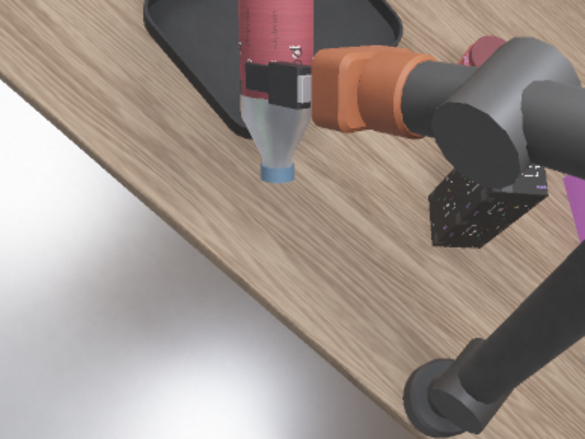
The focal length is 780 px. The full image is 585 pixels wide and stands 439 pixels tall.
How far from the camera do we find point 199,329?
1.79m

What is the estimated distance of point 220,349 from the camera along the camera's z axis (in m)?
1.79

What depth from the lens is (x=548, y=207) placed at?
3.407 feet

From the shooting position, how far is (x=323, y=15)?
107.1 centimetres

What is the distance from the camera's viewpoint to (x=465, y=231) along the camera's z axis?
3.057ft

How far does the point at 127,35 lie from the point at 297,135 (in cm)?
43.0

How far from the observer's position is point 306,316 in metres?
0.92

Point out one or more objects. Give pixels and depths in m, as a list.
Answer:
- box [481, 207]: 0.856 m
- bottle [276, 39]: 0.628 m

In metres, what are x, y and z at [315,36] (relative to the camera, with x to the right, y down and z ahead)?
(0.033, -0.244, 1.057)

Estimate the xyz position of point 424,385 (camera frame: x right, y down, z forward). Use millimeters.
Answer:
(152, 191, 883)

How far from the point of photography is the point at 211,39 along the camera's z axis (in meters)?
1.02

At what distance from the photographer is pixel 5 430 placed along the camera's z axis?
1.65 meters
